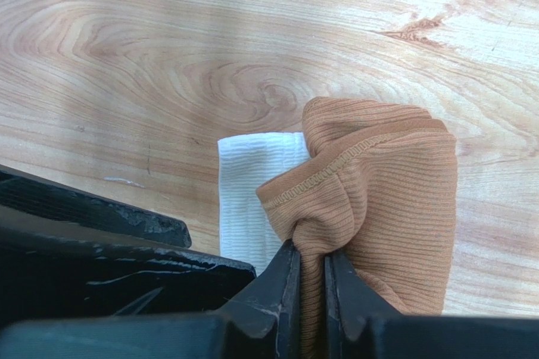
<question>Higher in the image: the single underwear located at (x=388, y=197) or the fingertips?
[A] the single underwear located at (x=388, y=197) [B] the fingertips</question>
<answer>[A]</answer>
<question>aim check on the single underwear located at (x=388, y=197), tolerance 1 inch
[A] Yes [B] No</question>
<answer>[B]</answer>
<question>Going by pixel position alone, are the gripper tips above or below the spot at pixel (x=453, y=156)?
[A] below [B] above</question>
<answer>[A]</answer>
